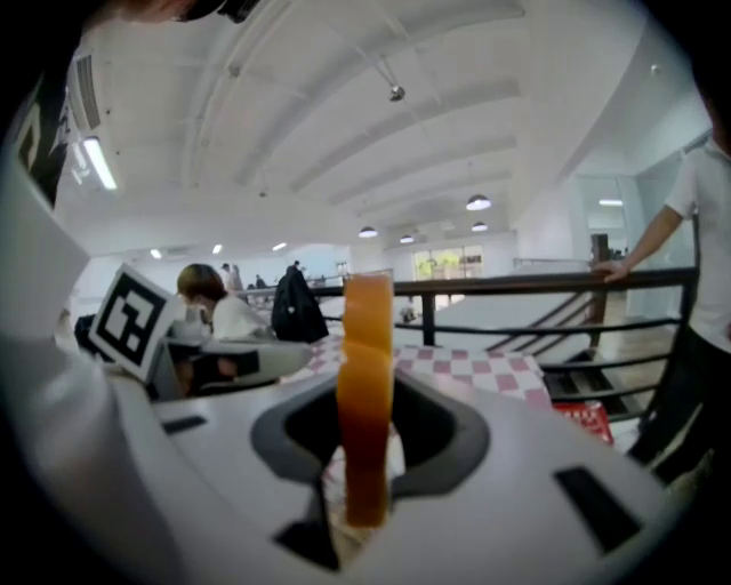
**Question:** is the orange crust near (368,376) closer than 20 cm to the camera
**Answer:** Yes.

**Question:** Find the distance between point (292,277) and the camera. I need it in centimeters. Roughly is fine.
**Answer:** 92 cm.

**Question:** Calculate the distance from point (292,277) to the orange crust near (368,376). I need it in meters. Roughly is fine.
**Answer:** 0.95 m.

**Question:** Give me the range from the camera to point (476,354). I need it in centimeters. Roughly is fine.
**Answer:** 56 cm.

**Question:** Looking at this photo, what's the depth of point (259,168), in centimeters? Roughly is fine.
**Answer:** 282 cm.

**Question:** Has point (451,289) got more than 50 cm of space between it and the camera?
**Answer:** Yes.

